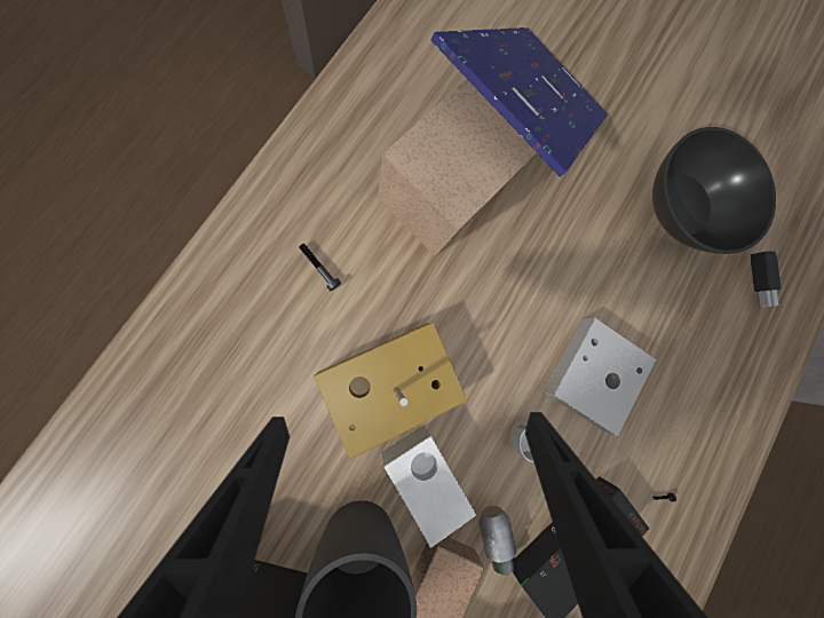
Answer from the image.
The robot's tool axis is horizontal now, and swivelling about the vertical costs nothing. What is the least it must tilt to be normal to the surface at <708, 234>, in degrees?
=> 49 degrees.
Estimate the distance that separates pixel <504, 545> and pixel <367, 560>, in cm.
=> 12 cm.
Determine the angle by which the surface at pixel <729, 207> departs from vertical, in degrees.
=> 43 degrees.
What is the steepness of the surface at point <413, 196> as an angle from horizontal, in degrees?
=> 90 degrees.
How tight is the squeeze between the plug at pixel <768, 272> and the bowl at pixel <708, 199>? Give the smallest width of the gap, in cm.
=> 4 cm.
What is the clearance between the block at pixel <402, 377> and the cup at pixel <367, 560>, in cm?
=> 4 cm.
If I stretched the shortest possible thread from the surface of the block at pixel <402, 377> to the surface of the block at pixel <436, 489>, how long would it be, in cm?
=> 1 cm.
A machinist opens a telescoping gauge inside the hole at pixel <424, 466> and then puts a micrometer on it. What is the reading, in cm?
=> 2 cm.
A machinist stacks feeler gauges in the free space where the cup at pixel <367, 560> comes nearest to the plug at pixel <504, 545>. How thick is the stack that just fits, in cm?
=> 6 cm.
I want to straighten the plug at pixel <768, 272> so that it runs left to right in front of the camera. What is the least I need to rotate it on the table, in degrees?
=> 87 degrees.
